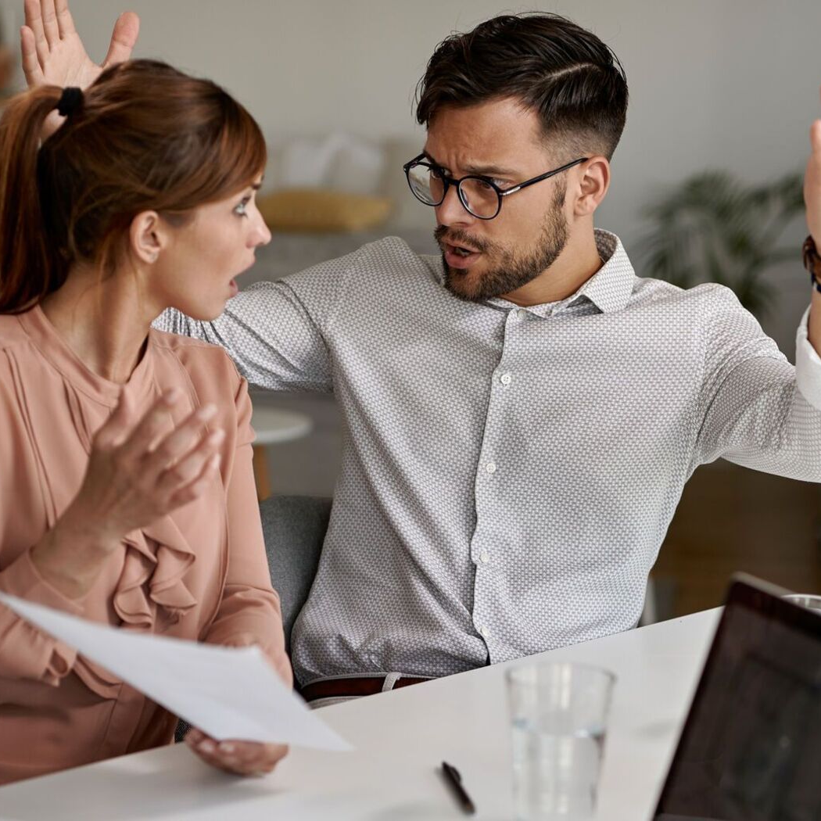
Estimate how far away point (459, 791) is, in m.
1.010
